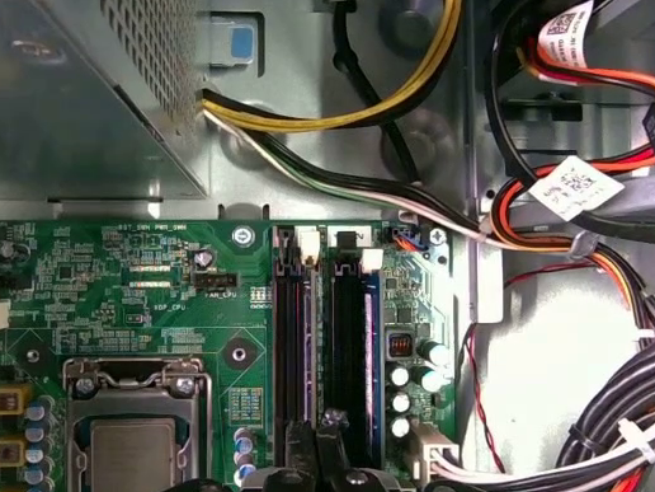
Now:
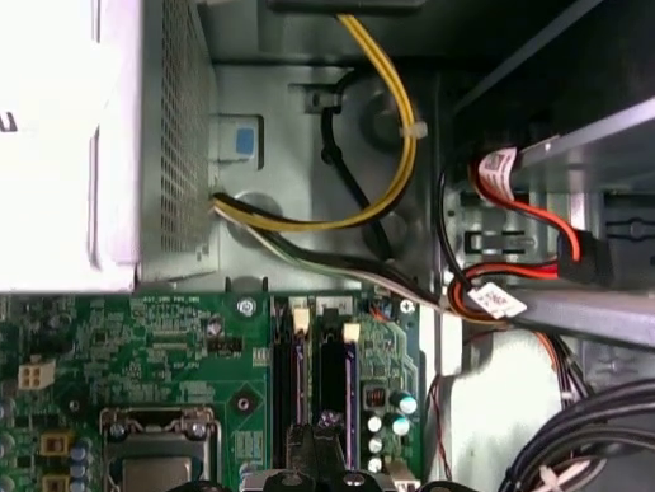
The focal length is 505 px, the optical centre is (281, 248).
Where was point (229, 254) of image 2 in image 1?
[222, 179]
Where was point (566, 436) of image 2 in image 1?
[651, 381]
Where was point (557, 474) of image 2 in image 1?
[643, 429]
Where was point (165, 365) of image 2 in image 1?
[144, 307]
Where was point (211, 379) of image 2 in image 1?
[200, 324]
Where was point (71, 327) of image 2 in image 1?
[30, 260]
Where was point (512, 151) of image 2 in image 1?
[586, 7]
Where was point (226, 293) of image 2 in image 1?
[219, 220]
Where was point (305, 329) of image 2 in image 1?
[315, 257]
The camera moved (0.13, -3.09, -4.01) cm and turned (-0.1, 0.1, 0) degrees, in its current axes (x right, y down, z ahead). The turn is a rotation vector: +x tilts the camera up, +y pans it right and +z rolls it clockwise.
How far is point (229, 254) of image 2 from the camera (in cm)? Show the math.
Same point in image 1: (222, 179)
Lens distortion: small
With the camera's turn undone = (222, 179) rotated by (0.1, -0.1, 0) degrees = (221, 178)
Shift in y = 178 − 254 = -76 px
Pixels from centre = 178 − 248 = -70 px
Depth = (focal length × move down − pixels from centre × move ahead) / shift = (505 × (-3.09) − (-70) × (-4.01)) / (-76) = (-1560.45 − 280.7) / (-76) = -1841.15 / (-76) = 24.2 cm
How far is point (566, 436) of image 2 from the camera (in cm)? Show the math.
Same point in image 1: (651, 381)
Lens distortion: too large to triangulate
Depth by eye ≈ 17.8 cm
